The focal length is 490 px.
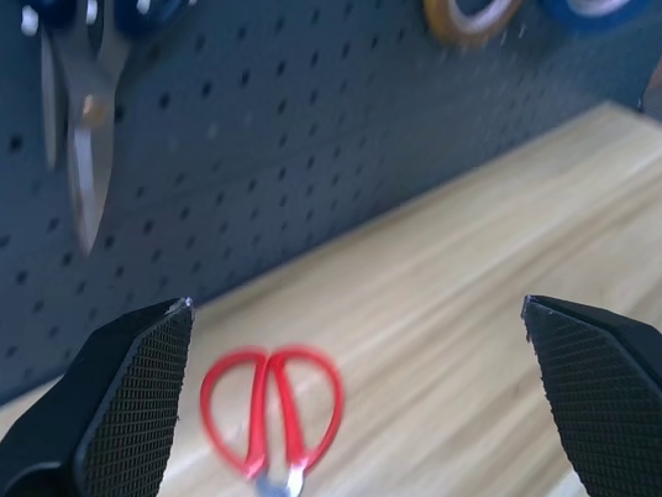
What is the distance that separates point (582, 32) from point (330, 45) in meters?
0.21

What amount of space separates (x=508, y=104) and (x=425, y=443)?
326 millimetres

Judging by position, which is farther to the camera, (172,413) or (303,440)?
(303,440)

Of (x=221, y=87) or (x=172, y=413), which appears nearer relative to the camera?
(x=172, y=413)

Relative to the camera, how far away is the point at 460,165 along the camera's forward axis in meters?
0.47

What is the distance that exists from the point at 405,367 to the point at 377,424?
0.05 m

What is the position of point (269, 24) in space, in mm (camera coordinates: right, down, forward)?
(-32, -116, 255)

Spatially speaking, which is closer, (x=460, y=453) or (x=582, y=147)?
(x=460, y=453)

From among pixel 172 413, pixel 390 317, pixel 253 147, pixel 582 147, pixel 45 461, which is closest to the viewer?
pixel 45 461

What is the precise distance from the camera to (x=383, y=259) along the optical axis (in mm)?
395

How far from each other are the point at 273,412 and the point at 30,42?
22.5 cm

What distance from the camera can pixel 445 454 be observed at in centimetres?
28.0

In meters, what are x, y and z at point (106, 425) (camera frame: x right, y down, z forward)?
(-0.029, 0.023, 0.062)

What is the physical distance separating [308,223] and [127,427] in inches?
12.44

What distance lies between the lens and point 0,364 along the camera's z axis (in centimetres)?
28.0

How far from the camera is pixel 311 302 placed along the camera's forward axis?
1.182ft

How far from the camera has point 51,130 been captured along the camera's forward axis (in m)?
0.20

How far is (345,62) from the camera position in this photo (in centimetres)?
30.5

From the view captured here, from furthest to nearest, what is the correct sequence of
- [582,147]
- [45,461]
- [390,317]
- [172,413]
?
1. [582,147]
2. [390,317]
3. [172,413]
4. [45,461]

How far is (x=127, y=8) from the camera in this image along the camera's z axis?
18.2cm

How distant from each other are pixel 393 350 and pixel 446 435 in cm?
6.6

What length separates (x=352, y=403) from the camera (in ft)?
0.99

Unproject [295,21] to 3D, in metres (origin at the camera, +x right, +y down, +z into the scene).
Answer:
(-0.019, -0.122, 0.265)
